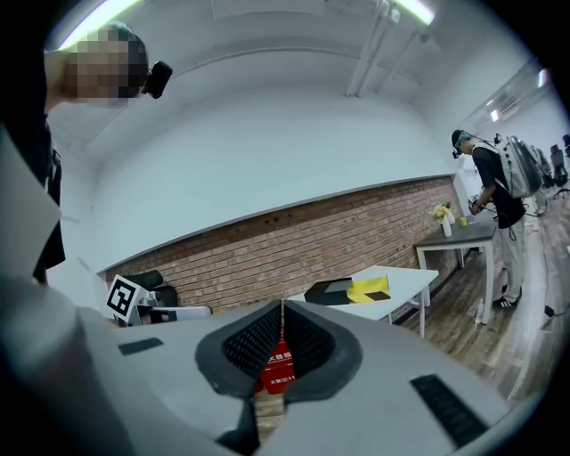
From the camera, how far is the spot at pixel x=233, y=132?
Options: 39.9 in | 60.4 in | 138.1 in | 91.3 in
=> 39.9 in
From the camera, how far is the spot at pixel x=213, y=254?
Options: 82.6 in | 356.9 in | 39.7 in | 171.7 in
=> 39.7 in
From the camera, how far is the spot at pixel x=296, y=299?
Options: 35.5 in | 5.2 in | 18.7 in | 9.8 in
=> 35.5 in
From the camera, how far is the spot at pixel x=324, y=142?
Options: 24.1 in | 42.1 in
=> 42.1 in
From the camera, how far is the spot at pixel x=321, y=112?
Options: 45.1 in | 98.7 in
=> 45.1 in
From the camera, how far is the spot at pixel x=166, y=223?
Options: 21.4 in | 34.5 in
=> 34.5 in
